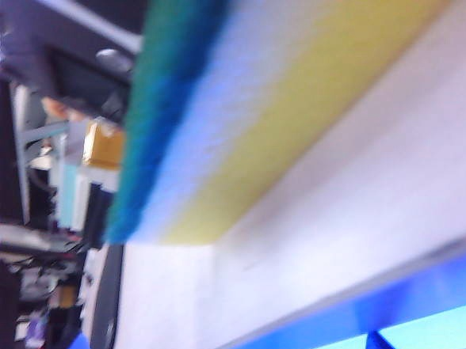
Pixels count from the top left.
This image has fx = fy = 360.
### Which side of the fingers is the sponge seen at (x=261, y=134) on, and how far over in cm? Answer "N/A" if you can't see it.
Right: 1.0 cm

